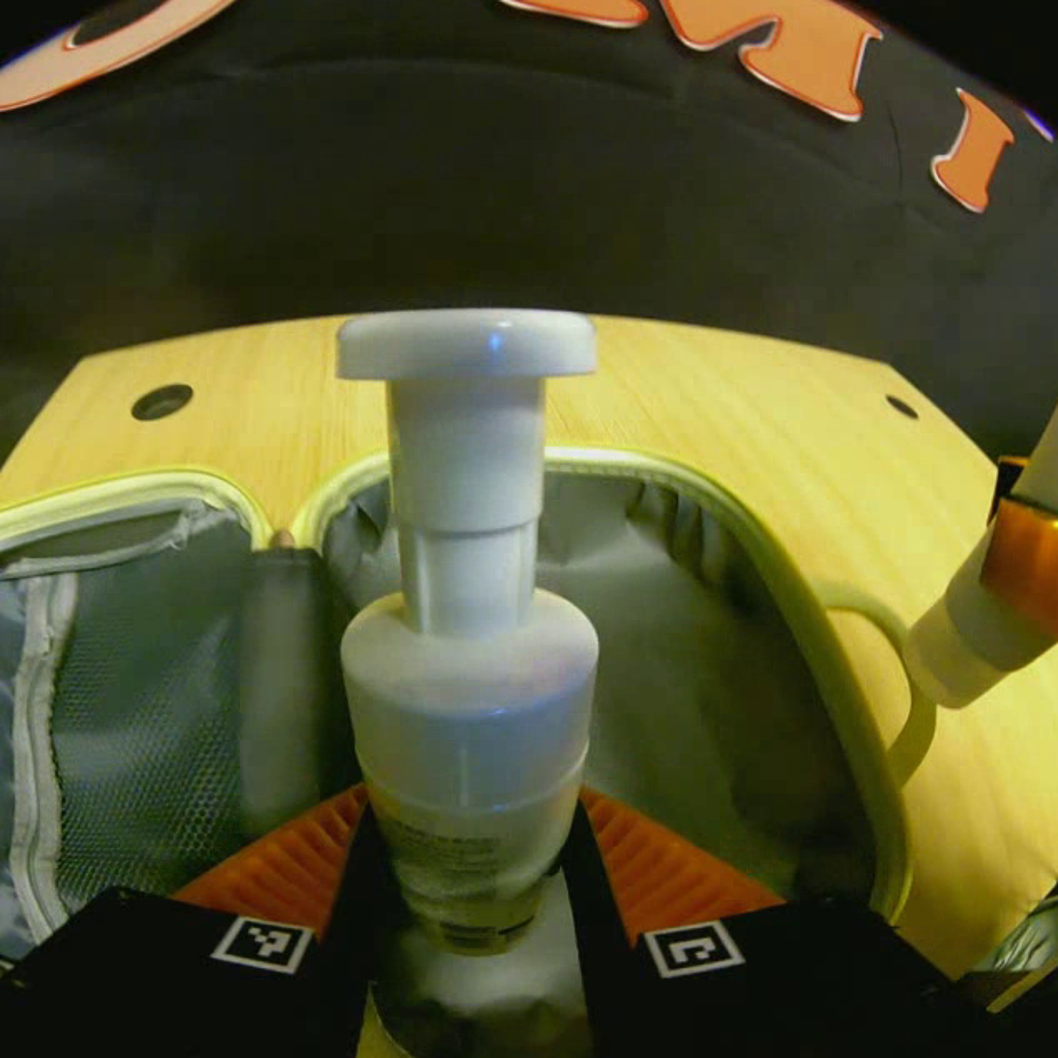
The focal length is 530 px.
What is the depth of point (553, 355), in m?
0.069
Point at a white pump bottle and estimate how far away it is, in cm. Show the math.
Location: (469, 652)
Endpoints: (345, 632), (593, 630)
Size in the image = sqrt((593 - 345)^2 + (632 - 630)^2) = 248 px
True size: about 4.5 cm
Depth = focal length * true size / size in the image = 530 * 4.5 / 248 = 9.6 cm
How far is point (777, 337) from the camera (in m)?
0.554
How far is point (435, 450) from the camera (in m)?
0.076
